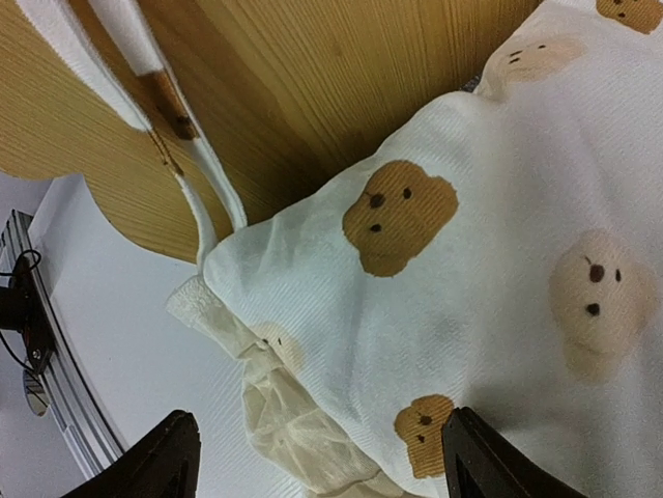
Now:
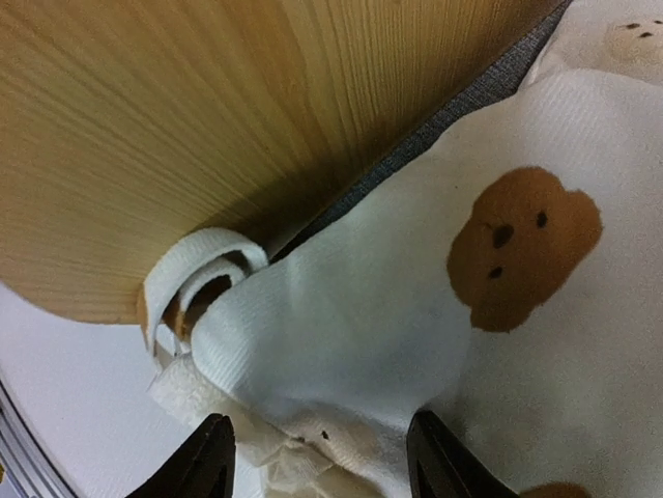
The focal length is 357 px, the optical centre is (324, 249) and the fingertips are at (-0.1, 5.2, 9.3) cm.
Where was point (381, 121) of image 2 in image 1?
[356, 131]
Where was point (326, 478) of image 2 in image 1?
[278, 379]
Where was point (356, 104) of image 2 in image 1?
[326, 120]
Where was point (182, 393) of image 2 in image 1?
[192, 301]
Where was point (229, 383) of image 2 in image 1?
[224, 294]
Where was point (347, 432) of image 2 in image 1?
[294, 345]
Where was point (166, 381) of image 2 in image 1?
[181, 292]
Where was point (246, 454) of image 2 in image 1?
[228, 347]
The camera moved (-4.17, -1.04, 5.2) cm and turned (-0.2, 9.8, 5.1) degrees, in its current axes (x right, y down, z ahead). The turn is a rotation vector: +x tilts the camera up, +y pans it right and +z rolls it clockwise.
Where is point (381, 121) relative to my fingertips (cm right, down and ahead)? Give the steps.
Same point in image 1: (356, 131)
Lens distortion: small
Without the rotation = (356, 131) rotated by (0.2, -9.8, -5.1) degrees = (284, 130)
Parallax in x = 284 - 381 = -97 px
Pixels from centre = 284 - 324 = -40 px
Depth = (focal length * move right - pixels from centre * move ahead) / parallax = (357 * (-4.17) - (-40) * 5.2) / (-97) = (-1488.69 - (-208)) / (-97) = -1280.69 / (-97) = 13.2 cm
Right of the camera ≈ 2.2 cm
Down from the camera ≈ -5.0 cm
From the fingertips = (right, down, depth) - fingertips = (2.2, -5.0, 13.2) - (-0.1, 5.2, 9.3) = (2.3, -10.2, 3.9) cm
Between the fingers? no
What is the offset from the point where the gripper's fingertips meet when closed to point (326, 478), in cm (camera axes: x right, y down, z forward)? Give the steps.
Same point in image 1: (278, 379)
Lens distortion: significant, but it mostly cancels in the depth
Without the rotation = (278, 379) rotated by (0.2, -9.8, -5.1) degrees = (226, 389)
Parallax in x = 226 - 326 = -100 px
Pixels from centre = 226 - 324 = -98 px
Depth = (focal length * move right - pixels from centre * move ahead) / parallax = (357 * (-4.17) - (-98) * 5.2) / (-100) = (-1488.69 - (-509.6)) / (-100) = -979.09 / (-100) = 9.8 cm
Right of the camera ≈ 0.1 cm
Down from the camera ≈ 7.3 cm
From the fingertips = (right, down, depth) - fingertips = (0.1, 7.3, 9.8) - (-0.1, 5.2, 9.3) = (0.2, 2.1, 0.5) cm
Between the fingers? no
